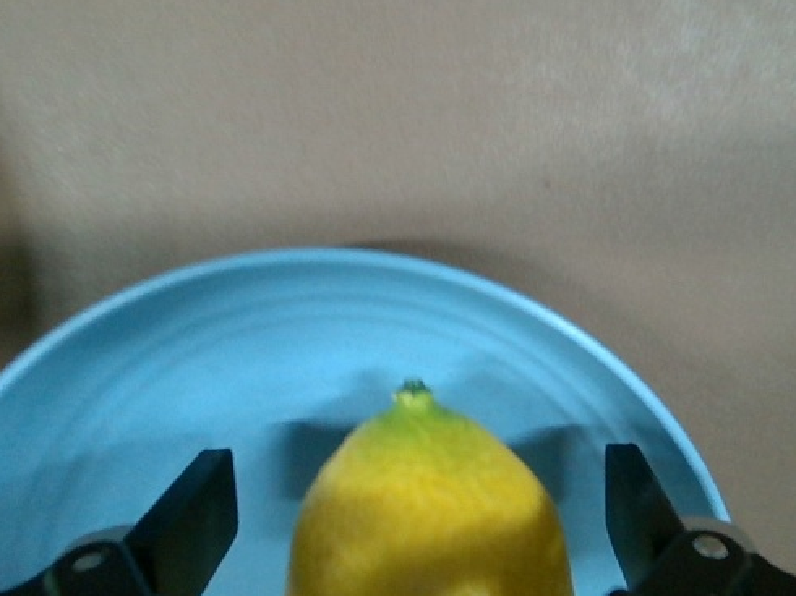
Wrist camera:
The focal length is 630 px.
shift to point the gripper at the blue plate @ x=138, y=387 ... Left by 2.7 in; up by 0.8 in
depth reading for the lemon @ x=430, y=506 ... 4.6 in
